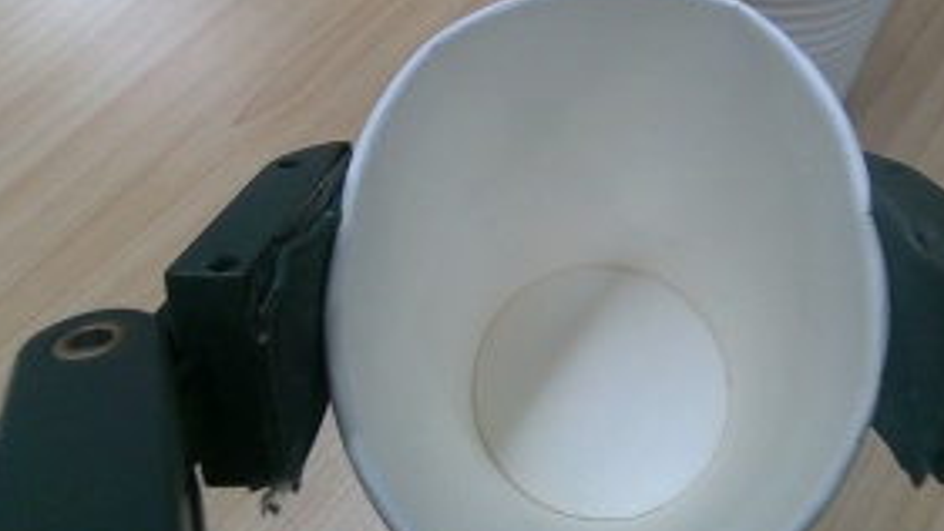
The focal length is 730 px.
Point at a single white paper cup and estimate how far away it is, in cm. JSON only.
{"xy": [606, 307], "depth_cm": 14.0}
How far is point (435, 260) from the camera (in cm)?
11.4
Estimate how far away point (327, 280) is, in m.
0.089
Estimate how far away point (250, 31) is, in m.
0.267
